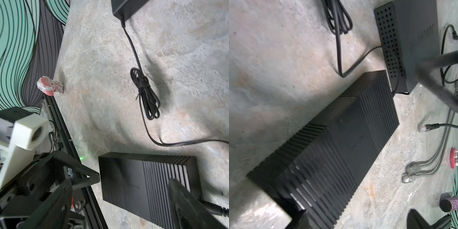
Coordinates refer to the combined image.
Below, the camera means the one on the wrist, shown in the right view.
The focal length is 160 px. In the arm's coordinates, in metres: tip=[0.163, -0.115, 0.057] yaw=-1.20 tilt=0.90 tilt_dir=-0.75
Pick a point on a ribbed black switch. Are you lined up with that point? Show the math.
Ribbed black switch: pixel (342, 139)
Spot straight below the gripper: (327, 199)
Error right in the image ≈ 0.018 m
Error up in the image ≈ 0.037 m
Image right, in the arm's axes = (cos(yaw), sin(yaw)) = (cos(-1.20), sin(-1.20)) = (0.362, -0.932)
Image up, in the arm's axes = (-sin(yaw), cos(yaw)) = (0.932, 0.362)
Move = error right × image right + error up × image up = 0.018 × (0.362, -0.932) + 0.037 × (0.932, 0.362) = (0.041, -0.003) m
Goal = tip + move = (0.163, -0.115) + (0.041, -0.003) = (0.204, -0.118) m
Length of the move = √(0.041² + (-0.003)²) = 0.041 m
Lined up (within 0.02 m)? 0.041 ≥ 0.02, so no
